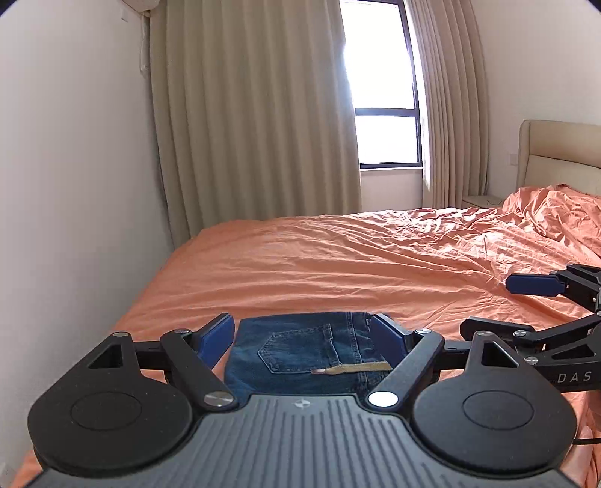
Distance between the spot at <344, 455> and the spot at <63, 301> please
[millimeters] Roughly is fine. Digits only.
1194
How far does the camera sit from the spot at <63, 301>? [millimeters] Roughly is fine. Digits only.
780
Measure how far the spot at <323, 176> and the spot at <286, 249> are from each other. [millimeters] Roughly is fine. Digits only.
1000
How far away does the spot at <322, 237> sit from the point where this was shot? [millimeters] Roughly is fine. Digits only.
1121
